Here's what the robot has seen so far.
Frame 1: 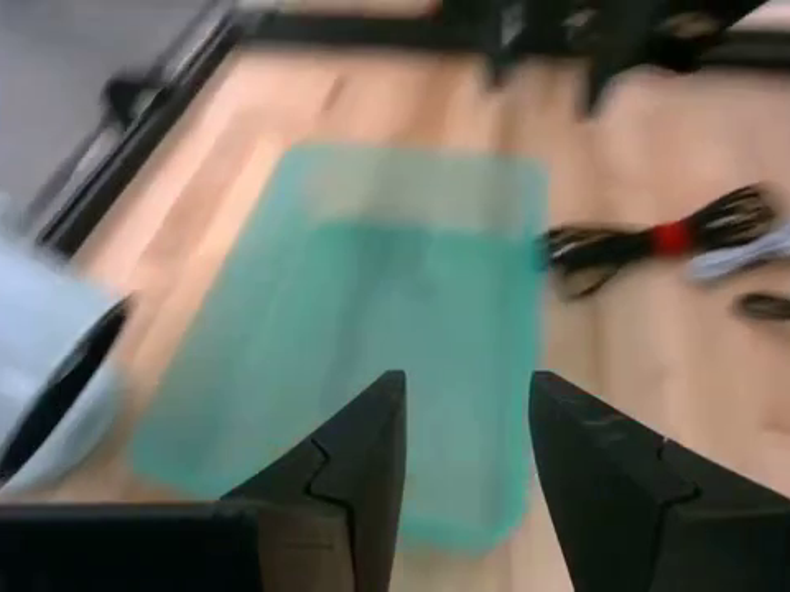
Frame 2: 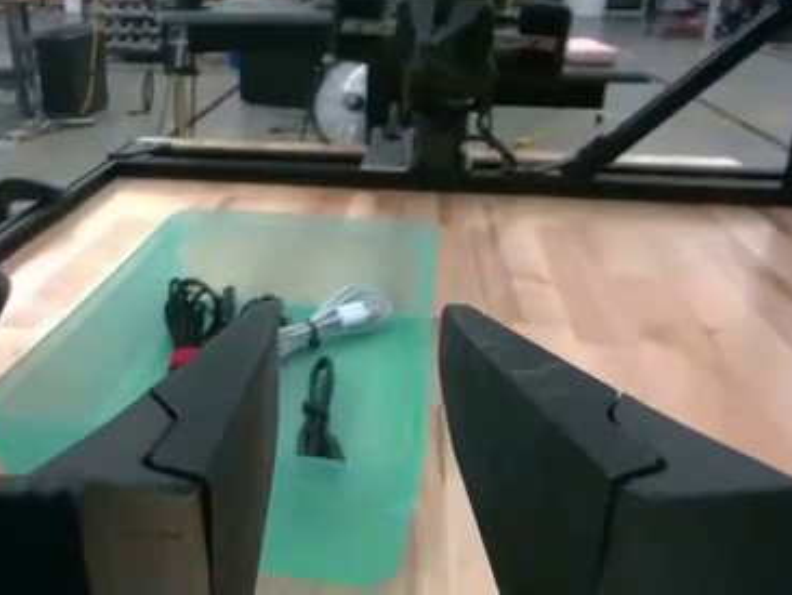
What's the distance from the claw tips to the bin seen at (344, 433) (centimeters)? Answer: 22.1
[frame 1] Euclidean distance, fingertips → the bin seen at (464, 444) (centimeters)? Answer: 21.3
